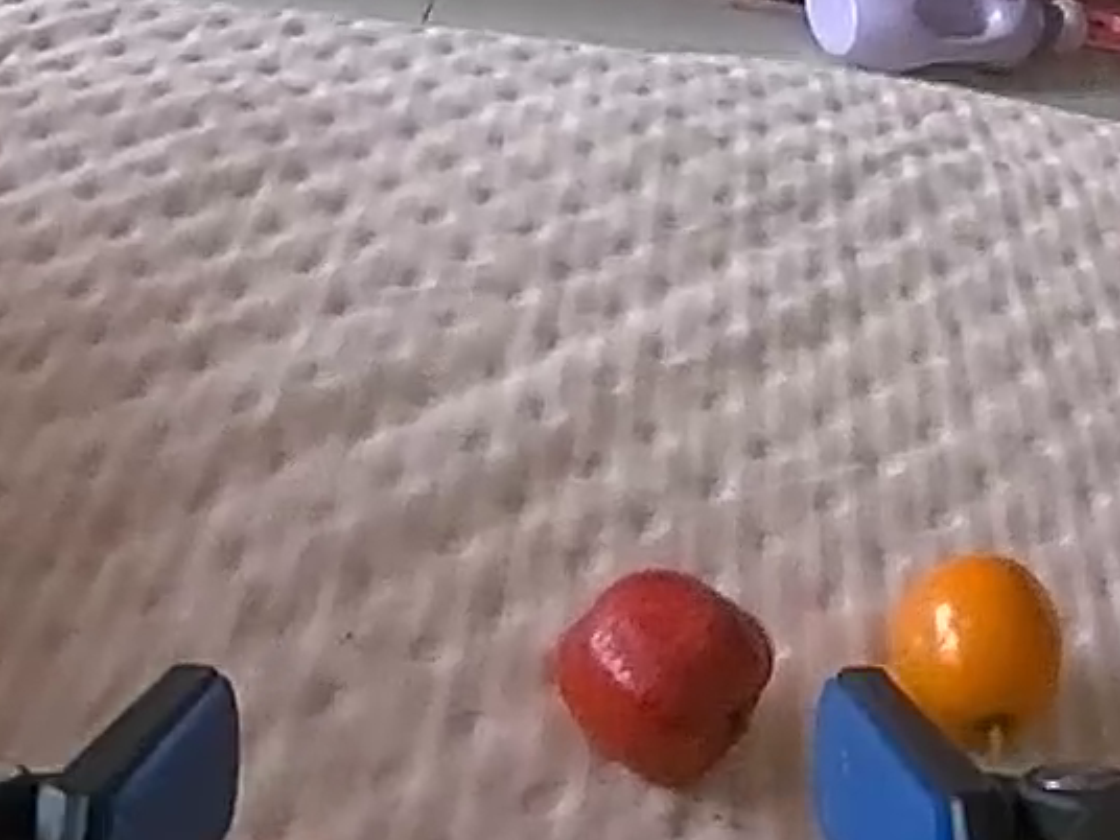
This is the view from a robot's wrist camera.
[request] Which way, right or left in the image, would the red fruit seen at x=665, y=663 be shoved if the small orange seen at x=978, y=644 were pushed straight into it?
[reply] left
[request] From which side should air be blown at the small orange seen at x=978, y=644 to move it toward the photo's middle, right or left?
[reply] right
